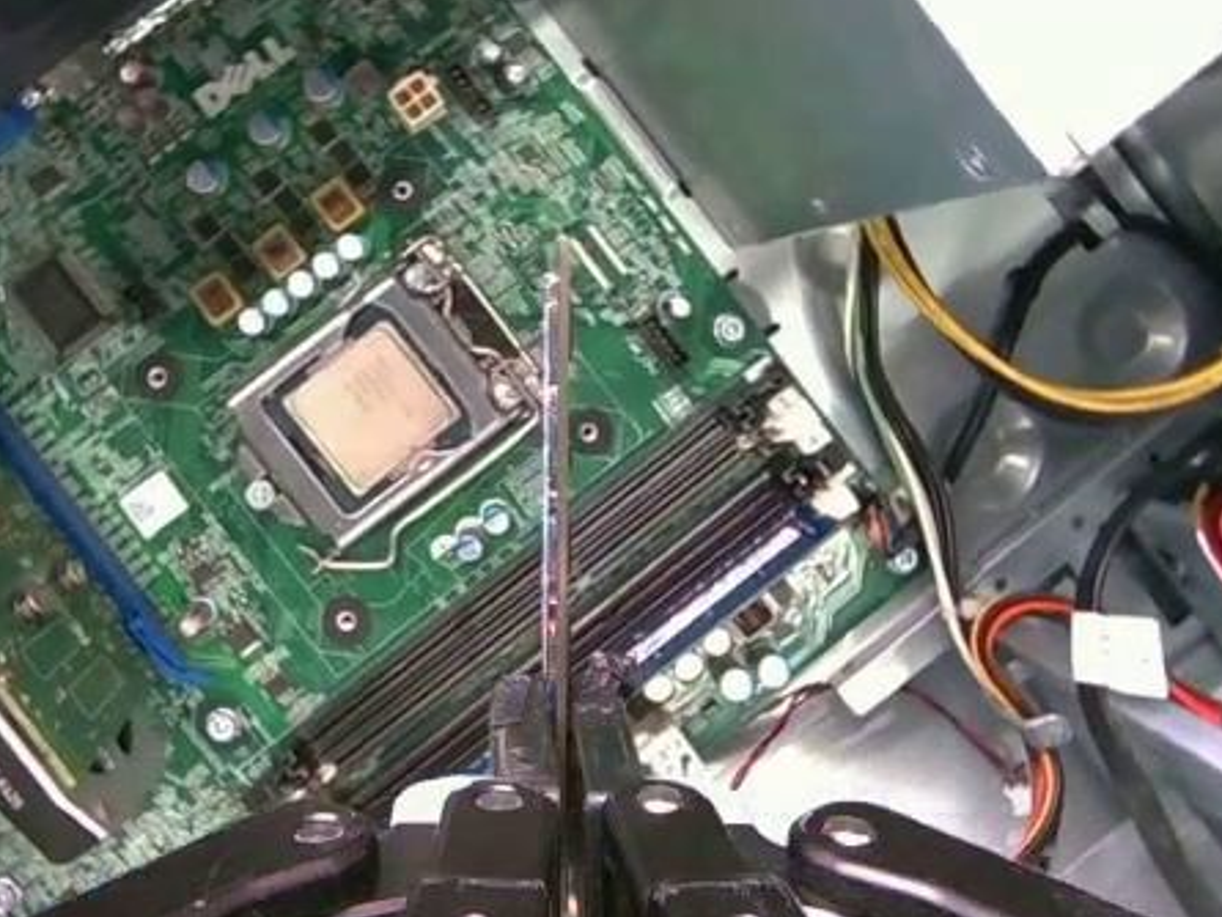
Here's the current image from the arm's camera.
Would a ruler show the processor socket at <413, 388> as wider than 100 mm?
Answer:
Nope.
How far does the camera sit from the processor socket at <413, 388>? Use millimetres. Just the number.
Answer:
262
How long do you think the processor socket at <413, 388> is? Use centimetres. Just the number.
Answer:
7
